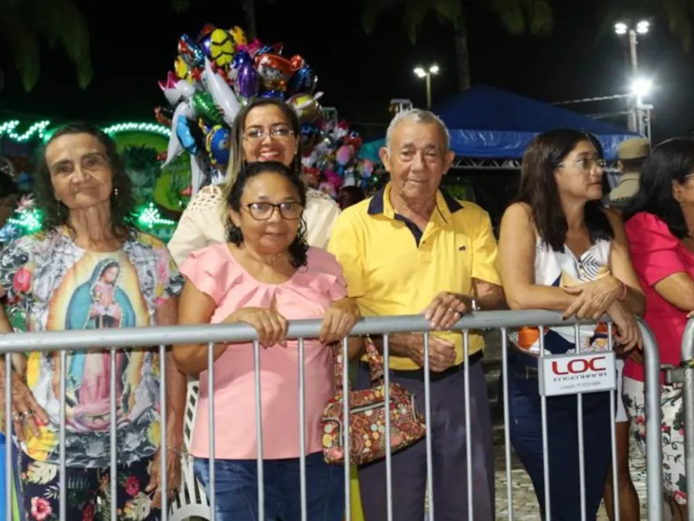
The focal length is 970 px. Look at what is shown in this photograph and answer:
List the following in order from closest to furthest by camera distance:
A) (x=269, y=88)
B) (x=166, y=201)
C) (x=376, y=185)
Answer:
(x=269, y=88)
(x=376, y=185)
(x=166, y=201)

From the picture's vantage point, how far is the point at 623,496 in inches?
165

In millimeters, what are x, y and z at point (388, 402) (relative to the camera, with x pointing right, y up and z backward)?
(144, -496, -3382)

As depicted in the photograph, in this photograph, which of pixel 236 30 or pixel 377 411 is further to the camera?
pixel 236 30

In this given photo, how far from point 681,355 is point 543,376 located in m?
0.63

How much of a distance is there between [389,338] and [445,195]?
30.2 inches

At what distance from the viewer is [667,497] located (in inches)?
161

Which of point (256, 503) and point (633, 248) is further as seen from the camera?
point (633, 248)

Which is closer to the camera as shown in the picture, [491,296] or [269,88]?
[491,296]

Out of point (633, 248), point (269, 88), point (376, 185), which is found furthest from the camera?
point (376, 185)

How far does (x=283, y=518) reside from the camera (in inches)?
133

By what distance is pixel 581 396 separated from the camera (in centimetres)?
366

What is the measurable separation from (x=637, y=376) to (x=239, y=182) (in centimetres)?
182

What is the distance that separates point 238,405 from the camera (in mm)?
3319

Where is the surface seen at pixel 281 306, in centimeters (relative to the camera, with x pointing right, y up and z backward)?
(-23, -16, -344)

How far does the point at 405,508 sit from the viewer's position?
3718 mm

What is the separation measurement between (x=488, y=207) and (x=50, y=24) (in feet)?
34.5

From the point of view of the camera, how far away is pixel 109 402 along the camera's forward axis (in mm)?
3268

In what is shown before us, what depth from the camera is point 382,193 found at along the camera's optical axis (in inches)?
156

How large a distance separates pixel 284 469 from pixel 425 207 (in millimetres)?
1195

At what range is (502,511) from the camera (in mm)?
5722

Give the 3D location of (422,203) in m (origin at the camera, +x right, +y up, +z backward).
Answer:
(0.30, 0.23, -3.86)

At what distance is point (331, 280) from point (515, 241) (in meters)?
0.75
